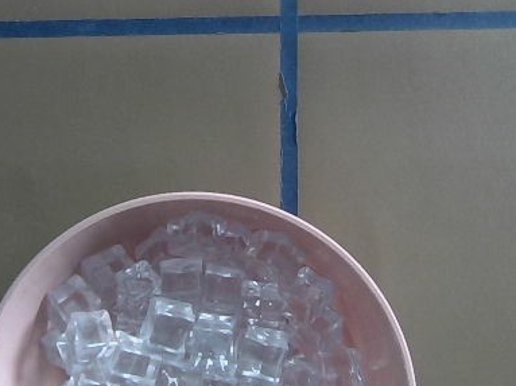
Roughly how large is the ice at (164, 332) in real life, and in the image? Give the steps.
Physical size ≈ 2.7 cm
Edges: (158, 351), (176, 300)
Size in pixels = √((176 - 158)² + (351 - 300)²) = 54 px
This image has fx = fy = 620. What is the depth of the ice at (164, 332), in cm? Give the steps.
Distance from the camera = focal length × physical size / size in pixels = 620 × 2.7 / 54 = 31.0 cm
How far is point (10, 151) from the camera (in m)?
0.382
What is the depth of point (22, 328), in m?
0.311
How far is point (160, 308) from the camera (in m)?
0.313
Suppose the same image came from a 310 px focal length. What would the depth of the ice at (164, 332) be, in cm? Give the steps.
Distance from the camera = focal length × physical size / size in pixels = 310 × 2.7 / 54 = 15.5 cm
